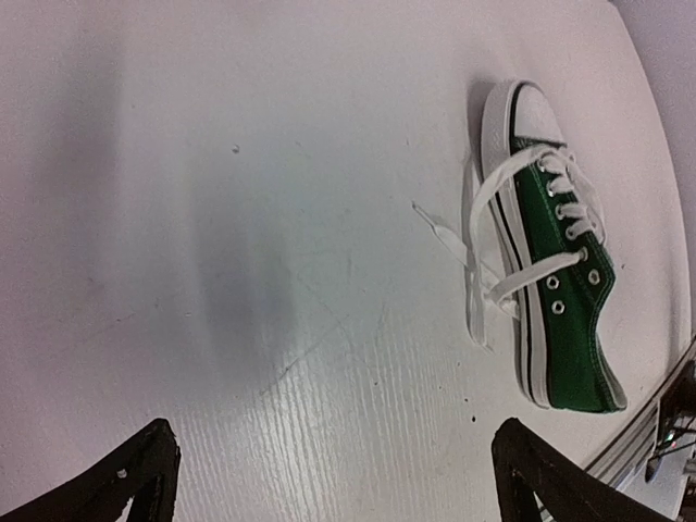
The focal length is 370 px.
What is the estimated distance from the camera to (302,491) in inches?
7.16

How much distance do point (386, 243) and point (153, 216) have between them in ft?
0.427

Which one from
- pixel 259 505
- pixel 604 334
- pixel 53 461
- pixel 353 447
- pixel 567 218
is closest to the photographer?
pixel 53 461

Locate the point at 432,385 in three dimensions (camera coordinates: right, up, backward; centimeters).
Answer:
(6.0, -8.4, -22.2)

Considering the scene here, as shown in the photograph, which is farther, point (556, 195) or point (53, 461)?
point (556, 195)

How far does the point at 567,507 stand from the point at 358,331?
0.508ft

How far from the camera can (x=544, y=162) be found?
22.5 cm

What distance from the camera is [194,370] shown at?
168 millimetres

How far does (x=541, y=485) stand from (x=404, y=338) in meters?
0.151

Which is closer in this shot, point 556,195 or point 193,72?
point 193,72

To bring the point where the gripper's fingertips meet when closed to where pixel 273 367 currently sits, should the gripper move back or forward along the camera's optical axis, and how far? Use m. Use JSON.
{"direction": "forward", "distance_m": 0.090}

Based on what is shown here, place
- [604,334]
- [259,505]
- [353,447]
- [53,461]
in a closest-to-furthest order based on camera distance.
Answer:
[53,461] → [259,505] → [353,447] → [604,334]

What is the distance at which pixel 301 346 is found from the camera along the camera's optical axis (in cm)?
19.1

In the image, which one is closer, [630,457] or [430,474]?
[430,474]

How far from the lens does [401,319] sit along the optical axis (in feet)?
0.712

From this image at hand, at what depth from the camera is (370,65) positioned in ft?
0.743

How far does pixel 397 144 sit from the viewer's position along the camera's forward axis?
0.227m

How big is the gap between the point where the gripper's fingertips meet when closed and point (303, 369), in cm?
9.9

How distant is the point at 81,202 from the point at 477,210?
24.7 cm

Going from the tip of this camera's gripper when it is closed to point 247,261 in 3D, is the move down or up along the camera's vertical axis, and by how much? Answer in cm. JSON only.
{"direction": "up", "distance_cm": 4.8}

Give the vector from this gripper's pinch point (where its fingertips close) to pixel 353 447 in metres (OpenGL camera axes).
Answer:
(0.009, -0.061, -0.103)

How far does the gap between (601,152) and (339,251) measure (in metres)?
0.362

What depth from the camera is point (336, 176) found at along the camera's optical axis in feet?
0.683

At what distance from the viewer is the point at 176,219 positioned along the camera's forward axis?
0.172 m

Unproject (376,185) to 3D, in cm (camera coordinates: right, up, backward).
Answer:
(2.3, 4.1, -21.8)

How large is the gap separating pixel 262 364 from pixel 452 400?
131 millimetres

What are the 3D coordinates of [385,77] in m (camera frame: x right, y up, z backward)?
(0.032, 0.119, -0.230)
